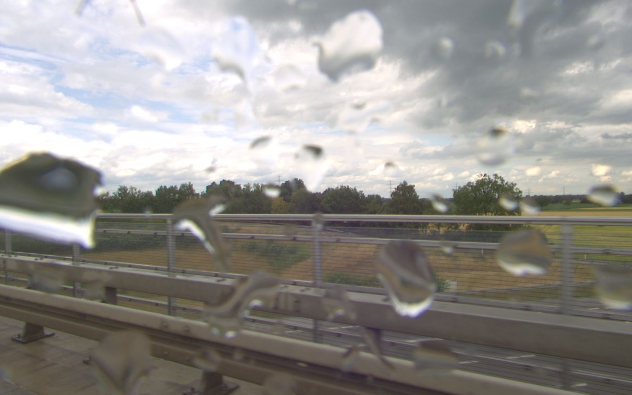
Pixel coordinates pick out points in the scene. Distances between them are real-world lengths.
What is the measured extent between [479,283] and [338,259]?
24.2 m

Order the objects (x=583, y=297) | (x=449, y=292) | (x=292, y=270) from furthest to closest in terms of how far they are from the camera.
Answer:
(x=292, y=270) > (x=449, y=292) > (x=583, y=297)

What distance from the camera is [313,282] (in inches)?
1827

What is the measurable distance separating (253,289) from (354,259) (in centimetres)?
2753

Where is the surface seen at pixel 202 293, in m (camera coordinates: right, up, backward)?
(-11.07, -9.04, -42.90)

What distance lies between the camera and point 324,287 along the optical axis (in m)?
39.8

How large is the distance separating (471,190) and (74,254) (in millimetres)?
80319

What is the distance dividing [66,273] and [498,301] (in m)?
39.9

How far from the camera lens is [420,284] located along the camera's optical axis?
135 feet

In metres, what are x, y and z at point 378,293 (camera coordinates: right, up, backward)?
(5.86, -8.61, -41.09)

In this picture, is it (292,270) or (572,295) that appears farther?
(292,270)

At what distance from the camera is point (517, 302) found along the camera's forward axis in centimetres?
3791

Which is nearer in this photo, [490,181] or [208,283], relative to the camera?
[208,283]

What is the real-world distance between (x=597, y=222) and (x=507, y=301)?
130 ft

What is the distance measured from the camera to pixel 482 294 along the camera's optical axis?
42714 mm

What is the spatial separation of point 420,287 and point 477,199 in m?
43.1

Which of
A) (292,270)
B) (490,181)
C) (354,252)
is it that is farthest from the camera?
(490,181)

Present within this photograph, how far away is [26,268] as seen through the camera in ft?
15.1

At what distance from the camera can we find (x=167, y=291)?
45832 millimetres

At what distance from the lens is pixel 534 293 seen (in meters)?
42.6

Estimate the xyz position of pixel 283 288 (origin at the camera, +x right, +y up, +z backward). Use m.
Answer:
(-3.24, -8.75, -43.93)

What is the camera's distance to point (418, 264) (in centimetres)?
6572

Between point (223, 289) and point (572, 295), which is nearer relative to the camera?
point (572, 295)
